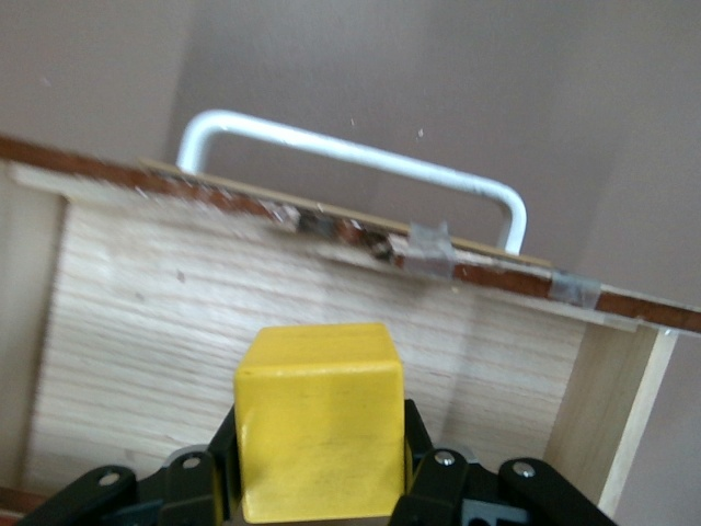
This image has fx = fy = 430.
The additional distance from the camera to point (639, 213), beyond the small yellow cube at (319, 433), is 232 millimetres.
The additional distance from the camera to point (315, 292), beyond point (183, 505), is 148 millimetres.
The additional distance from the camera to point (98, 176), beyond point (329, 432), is 33 millimetres.
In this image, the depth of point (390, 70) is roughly 329 millimetres.
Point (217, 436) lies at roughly 130 millimetres from the camera.
